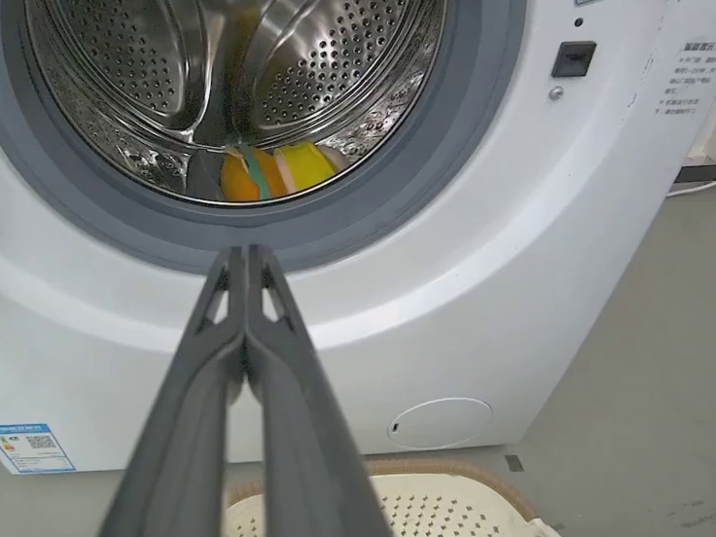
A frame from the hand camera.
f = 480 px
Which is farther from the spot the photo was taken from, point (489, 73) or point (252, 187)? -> Point (252, 187)
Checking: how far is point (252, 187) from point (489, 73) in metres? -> About 0.294 m
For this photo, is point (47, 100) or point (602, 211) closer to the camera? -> Point (47, 100)
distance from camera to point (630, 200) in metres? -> About 0.391 m
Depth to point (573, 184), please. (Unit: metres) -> About 0.375 m
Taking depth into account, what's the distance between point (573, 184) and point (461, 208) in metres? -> About 0.077 m
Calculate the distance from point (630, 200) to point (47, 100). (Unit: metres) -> About 0.442 m
